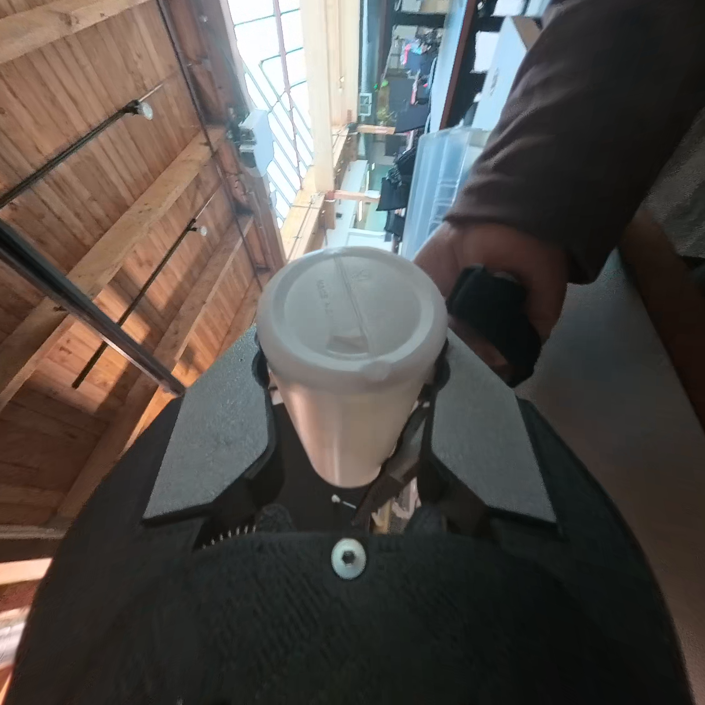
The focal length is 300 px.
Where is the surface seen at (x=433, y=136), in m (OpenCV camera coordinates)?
(0.124, -0.331, 0.454)

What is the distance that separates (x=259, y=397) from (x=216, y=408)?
1.2 centimetres

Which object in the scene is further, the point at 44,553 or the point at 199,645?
the point at 44,553

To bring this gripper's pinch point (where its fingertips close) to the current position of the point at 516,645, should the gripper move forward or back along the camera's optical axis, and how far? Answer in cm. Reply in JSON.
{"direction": "back", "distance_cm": 11.1}

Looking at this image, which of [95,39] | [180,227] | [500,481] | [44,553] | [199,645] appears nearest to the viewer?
[199,645]

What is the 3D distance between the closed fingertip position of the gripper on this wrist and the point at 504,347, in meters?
0.079

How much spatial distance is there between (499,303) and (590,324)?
8.0 centimetres

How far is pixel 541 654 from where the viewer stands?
4.0cm

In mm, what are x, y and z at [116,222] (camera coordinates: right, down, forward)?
(-2207, -1216, 2772)

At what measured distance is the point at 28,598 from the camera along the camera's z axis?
219.9 centimetres

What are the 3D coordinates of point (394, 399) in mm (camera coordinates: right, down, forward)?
(15, 17, 104)

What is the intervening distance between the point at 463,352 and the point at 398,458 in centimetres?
11.2

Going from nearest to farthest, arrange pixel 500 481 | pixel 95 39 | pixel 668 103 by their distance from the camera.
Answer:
pixel 500 481 → pixel 668 103 → pixel 95 39

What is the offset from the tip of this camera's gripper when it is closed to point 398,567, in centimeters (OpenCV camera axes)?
(0.8, 5.0, -10.4)

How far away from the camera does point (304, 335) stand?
0.328ft

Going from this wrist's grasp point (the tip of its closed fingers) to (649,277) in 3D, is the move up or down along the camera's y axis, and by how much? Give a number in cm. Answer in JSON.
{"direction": "up", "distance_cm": 2.3}

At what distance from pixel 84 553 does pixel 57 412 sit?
3510 mm

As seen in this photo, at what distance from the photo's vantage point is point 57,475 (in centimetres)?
259.1

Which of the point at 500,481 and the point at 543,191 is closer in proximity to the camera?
the point at 500,481

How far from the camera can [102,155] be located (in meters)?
2.568

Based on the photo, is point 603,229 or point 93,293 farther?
point 93,293

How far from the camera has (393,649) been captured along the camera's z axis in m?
0.041

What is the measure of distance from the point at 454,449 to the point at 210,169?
510.7cm

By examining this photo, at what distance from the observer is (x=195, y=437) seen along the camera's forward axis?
76mm

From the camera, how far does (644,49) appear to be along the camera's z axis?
0.115 metres

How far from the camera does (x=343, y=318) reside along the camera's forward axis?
10.4 centimetres

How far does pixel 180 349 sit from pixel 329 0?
590.0 cm
